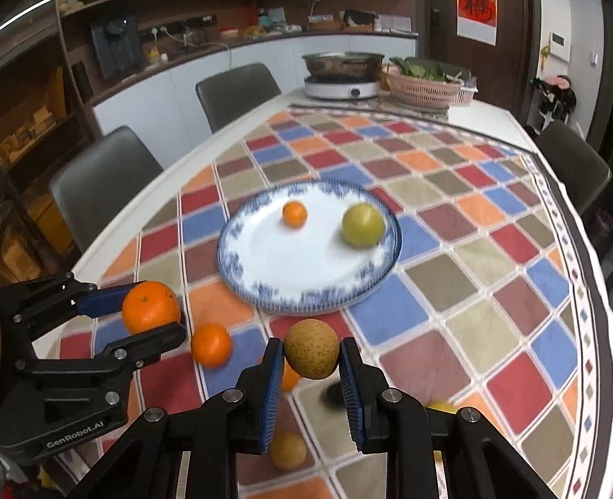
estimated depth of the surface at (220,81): 79.1 centimetres.
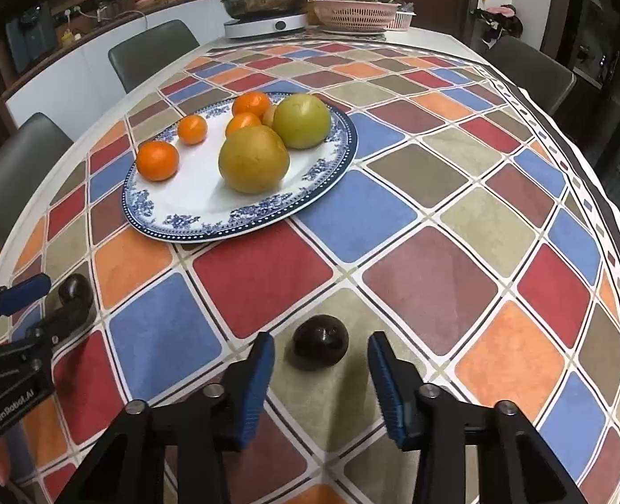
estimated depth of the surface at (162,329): 14.4 centimetres.
